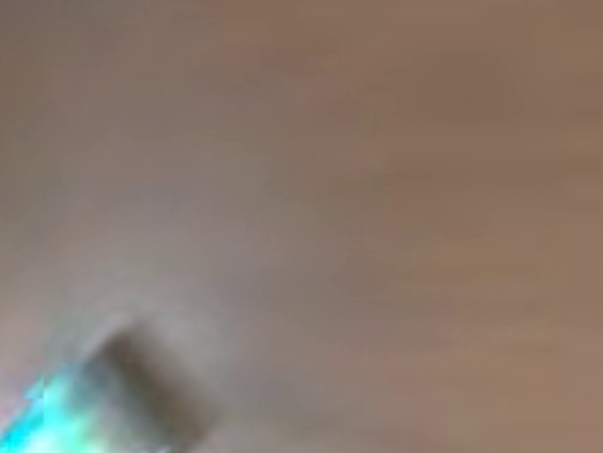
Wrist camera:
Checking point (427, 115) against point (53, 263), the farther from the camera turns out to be point (53, 263).
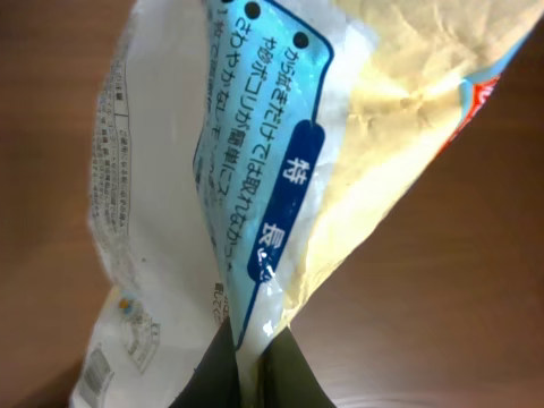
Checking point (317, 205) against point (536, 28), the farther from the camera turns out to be point (536, 28).
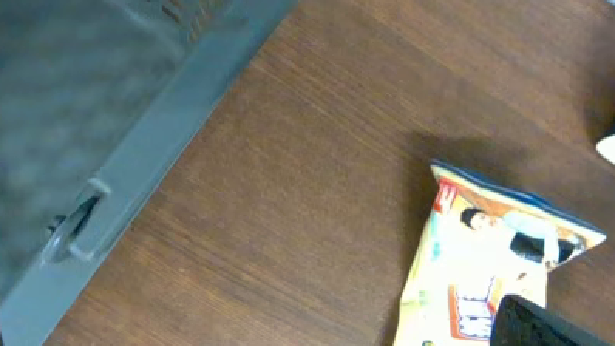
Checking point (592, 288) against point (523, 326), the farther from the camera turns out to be point (592, 288).
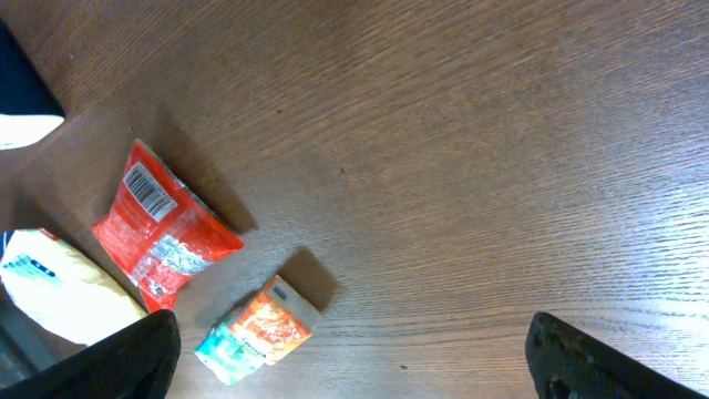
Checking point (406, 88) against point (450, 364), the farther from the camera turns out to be point (450, 364).
